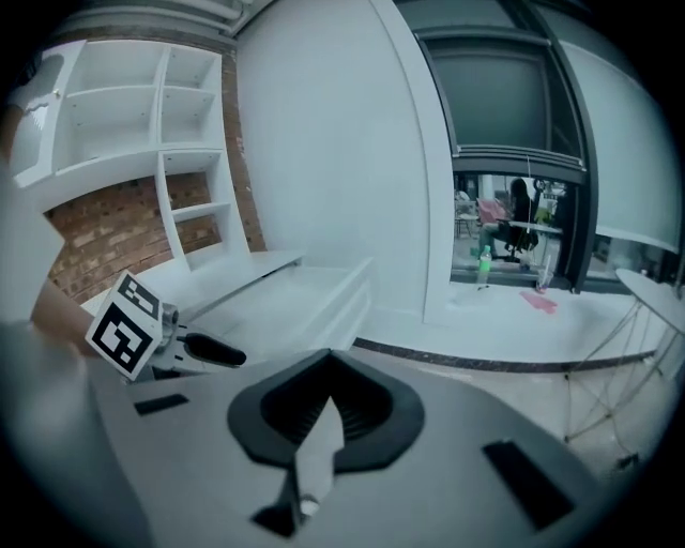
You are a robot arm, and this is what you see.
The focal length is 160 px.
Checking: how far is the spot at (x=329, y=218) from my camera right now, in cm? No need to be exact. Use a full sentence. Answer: The spot at (x=329, y=218) lies at roughly 76 centimeters from the camera.
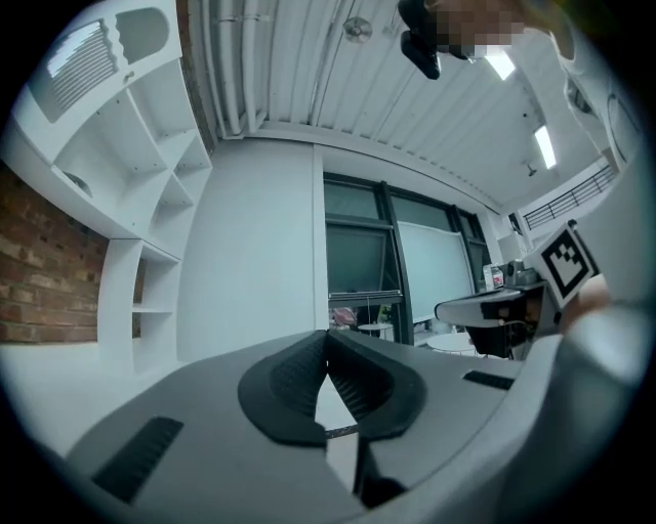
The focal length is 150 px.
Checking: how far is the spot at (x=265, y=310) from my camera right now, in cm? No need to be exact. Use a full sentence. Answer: The spot at (x=265, y=310) lies at roughly 92 centimeters from the camera.
